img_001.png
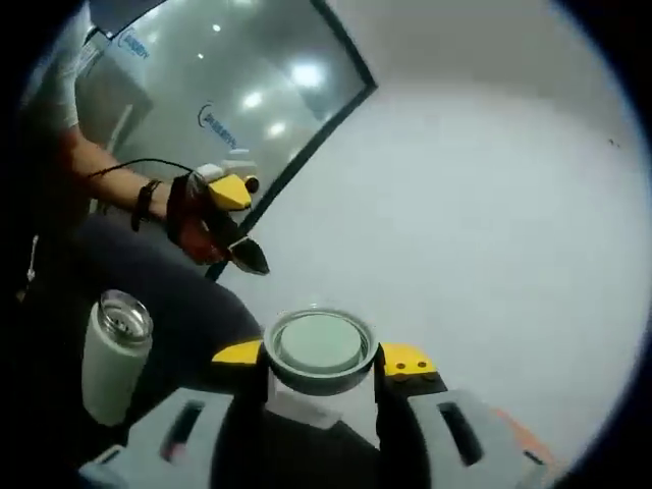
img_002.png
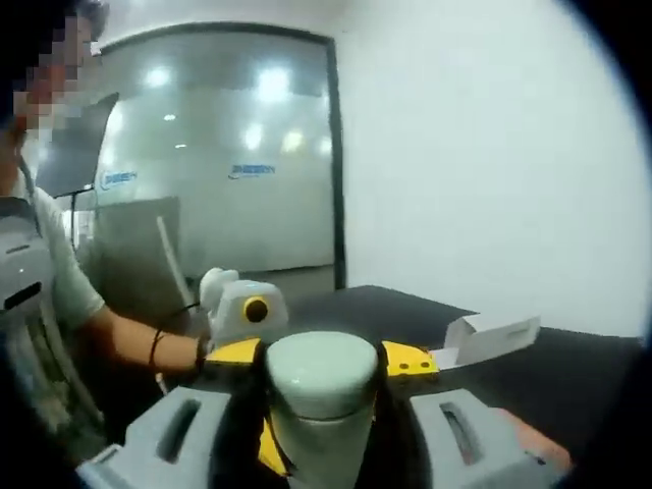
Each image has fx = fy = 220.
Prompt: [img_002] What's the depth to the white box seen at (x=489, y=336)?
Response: 0.256 m

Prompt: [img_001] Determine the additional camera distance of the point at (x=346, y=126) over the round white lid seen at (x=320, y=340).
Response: 0.989 m

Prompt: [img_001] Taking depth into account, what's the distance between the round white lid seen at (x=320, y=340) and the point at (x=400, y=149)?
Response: 0.888 m

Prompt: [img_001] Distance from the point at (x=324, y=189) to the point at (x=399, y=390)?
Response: 0.894 m

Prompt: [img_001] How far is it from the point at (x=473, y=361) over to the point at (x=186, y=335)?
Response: 0.661 m

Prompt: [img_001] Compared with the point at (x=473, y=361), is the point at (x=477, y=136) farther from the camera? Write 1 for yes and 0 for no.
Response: 1

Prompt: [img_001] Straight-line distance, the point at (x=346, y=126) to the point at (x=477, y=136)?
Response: 0.715 m

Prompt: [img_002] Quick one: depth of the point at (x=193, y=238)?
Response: 0.791 m

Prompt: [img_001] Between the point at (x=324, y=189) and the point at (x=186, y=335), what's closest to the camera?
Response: the point at (x=186, y=335)

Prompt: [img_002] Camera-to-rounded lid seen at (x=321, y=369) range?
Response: 0.086 m

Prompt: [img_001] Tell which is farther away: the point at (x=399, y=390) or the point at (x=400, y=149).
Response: the point at (x=400, y=149)

